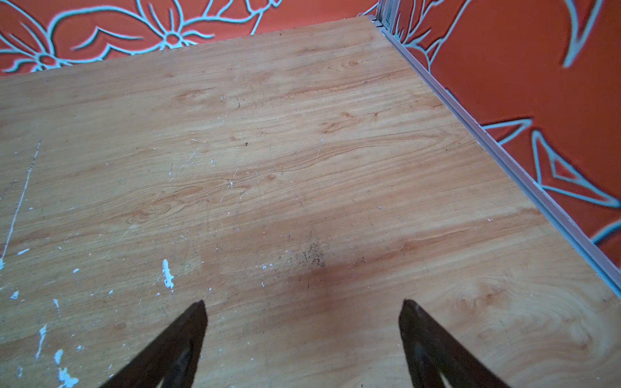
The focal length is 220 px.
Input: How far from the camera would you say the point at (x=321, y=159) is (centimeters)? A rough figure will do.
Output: 27 cm
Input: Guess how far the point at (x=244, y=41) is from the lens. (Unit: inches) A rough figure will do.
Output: 17 in
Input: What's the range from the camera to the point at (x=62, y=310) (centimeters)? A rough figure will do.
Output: 19 cm
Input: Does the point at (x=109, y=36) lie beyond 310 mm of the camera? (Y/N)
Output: Y
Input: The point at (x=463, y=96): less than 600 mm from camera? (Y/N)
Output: Y
